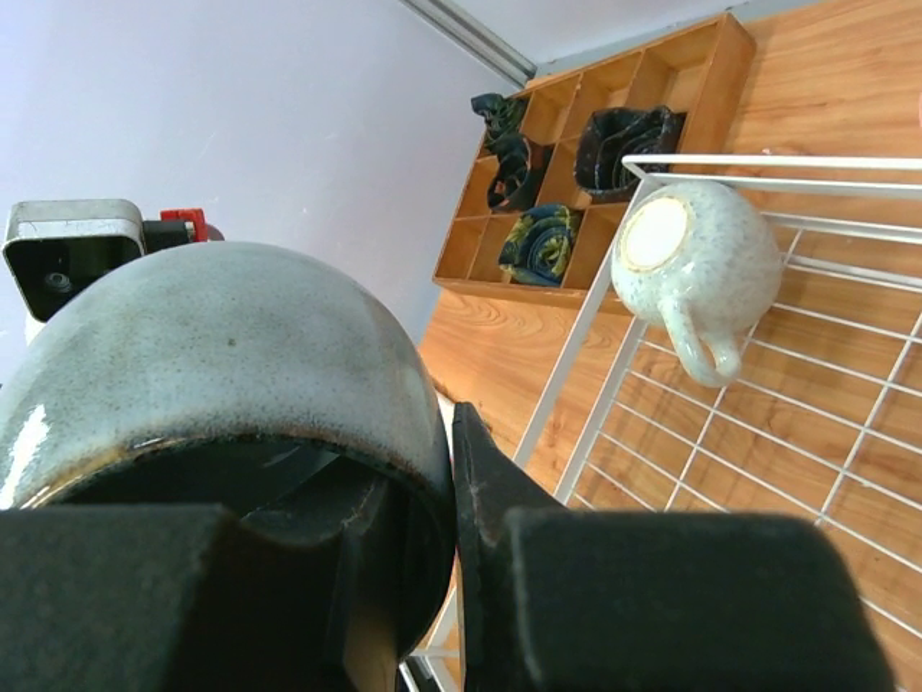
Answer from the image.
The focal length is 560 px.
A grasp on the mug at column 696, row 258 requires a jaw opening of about 102 mm.
